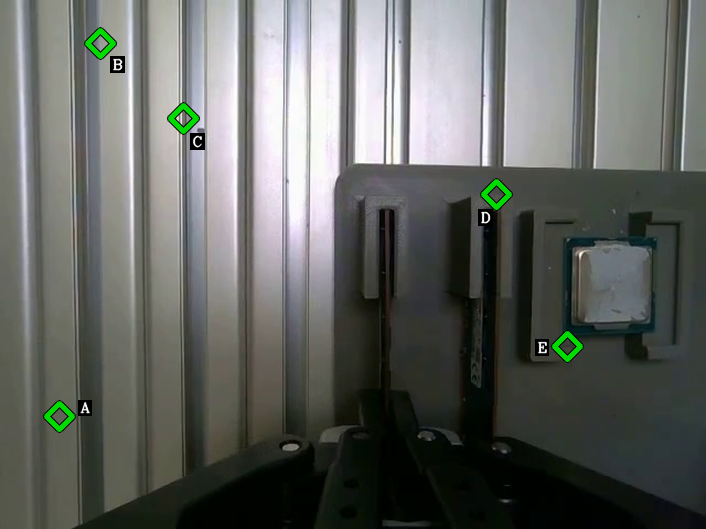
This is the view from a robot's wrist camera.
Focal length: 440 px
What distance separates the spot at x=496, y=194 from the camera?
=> 0.165 meters.
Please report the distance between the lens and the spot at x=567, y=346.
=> 0.164 meters.
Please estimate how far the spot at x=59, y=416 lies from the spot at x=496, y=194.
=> 0.189 meters.
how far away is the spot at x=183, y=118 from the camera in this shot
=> 0.166 meters.
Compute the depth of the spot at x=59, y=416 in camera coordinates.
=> 0.167 meters.
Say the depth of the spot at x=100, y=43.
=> 0.163 meters.
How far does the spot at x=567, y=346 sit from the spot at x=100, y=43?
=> 0.210 meters.
